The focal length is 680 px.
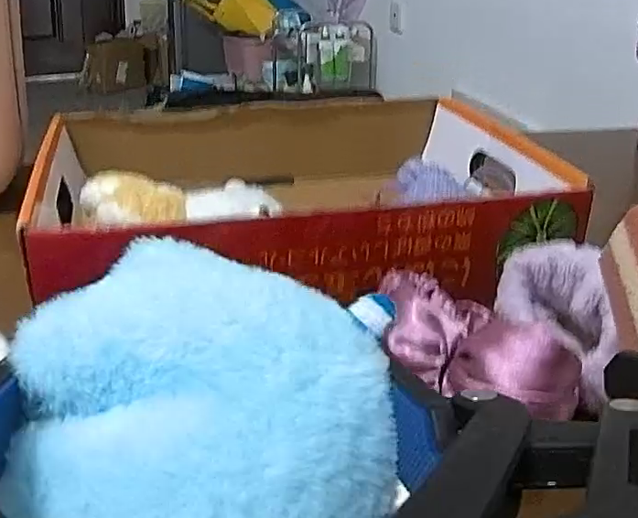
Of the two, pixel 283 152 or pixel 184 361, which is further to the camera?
pixel 283 152

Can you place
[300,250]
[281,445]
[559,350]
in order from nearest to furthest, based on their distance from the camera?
[281,445], [559,350], [300,250]

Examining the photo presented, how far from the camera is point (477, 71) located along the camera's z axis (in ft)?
5.05

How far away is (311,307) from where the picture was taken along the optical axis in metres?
0.14

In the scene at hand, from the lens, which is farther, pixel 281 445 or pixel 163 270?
pixel 163 270

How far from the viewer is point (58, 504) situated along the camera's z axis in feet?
0.34

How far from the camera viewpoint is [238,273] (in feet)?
0.47

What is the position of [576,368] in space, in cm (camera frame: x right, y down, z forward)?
(10.8, 4.6, 27.0)

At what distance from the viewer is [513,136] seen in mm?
477

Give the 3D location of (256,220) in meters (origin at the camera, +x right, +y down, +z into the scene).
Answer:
(-0.031, -0.019, 0.336)

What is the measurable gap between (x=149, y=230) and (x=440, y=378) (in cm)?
15.3

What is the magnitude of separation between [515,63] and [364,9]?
3.034 ft

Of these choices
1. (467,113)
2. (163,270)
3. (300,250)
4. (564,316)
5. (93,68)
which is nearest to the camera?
(163,270)

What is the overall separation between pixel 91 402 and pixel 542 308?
10.29 inches

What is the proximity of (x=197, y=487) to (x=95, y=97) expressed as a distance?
4.19m

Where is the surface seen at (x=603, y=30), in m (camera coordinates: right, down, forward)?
(0.514, -0.382, 1.086)

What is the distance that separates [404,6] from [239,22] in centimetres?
95.7

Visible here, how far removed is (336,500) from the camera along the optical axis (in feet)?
0.37

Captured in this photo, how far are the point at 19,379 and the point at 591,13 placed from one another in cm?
122.3

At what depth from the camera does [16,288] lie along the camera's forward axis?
0.40 m

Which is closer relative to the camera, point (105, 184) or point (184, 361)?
point (184, 361)

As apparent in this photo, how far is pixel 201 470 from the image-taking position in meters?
0.11

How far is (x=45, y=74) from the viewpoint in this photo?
174.52 inches
